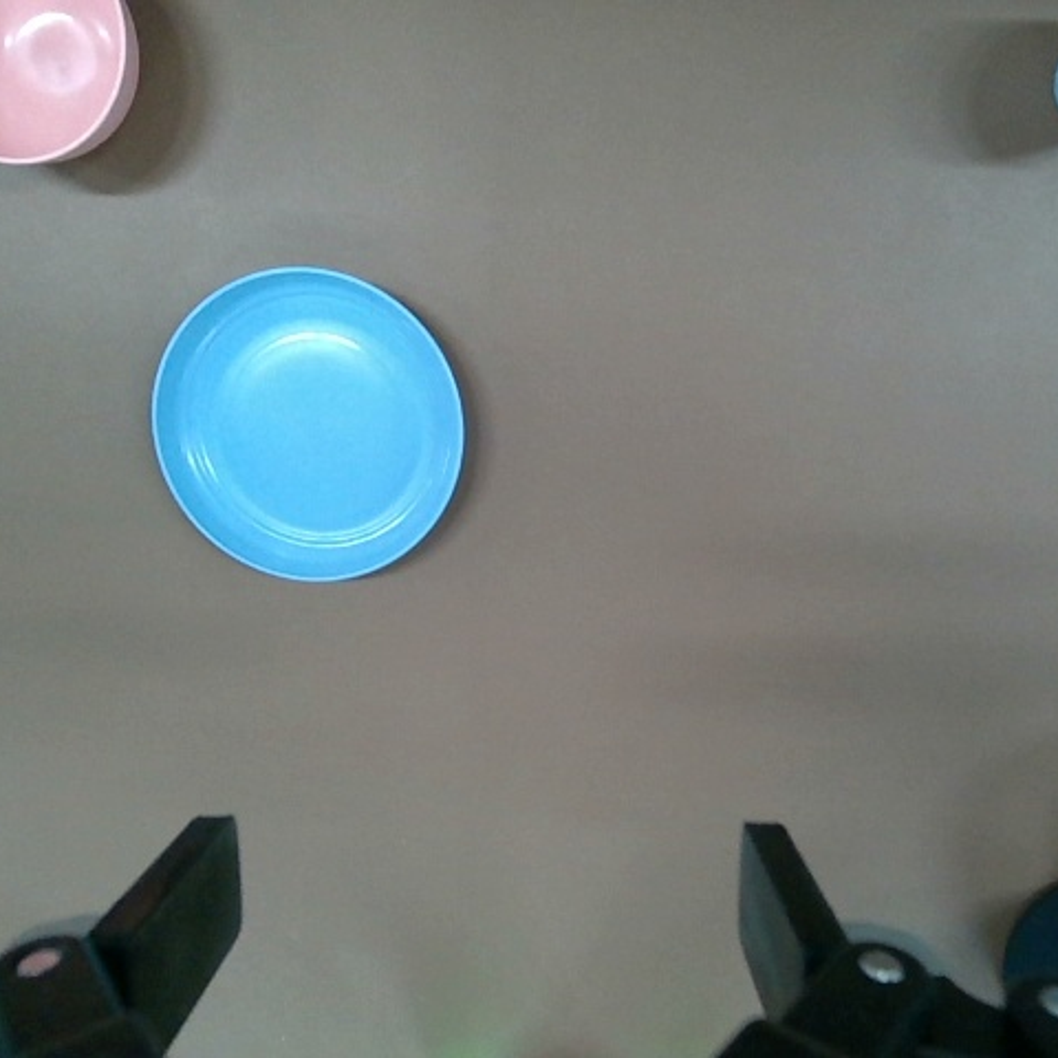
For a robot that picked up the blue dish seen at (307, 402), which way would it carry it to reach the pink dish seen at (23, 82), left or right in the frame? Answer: left
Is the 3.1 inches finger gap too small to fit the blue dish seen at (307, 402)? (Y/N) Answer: Y
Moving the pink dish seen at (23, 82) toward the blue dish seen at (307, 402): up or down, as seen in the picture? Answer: down
